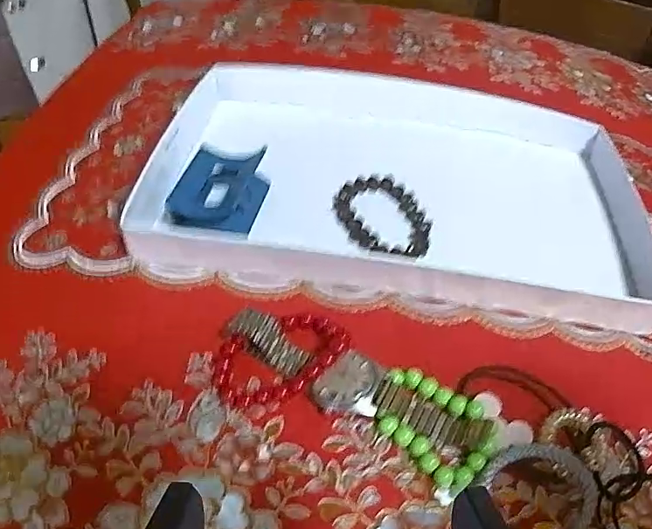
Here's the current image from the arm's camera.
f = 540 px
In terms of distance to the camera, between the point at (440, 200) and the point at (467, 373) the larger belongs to the point at (440, 200).
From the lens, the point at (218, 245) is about 0.296 meters away.
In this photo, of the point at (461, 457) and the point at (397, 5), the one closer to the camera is the point at (461, 457).
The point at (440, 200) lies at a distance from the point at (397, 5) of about 0.825 meters.
